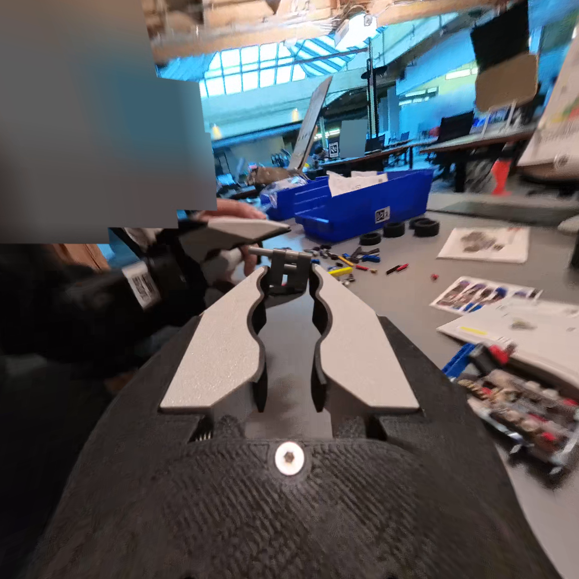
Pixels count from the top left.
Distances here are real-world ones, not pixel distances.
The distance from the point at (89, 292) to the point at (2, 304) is 139 mm.
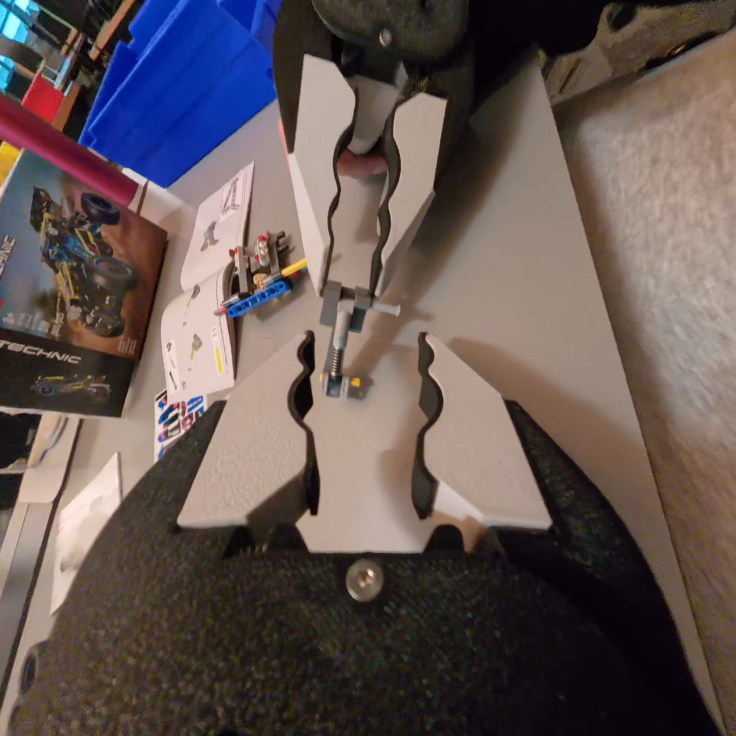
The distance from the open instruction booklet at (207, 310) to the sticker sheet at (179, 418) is 106 mm.
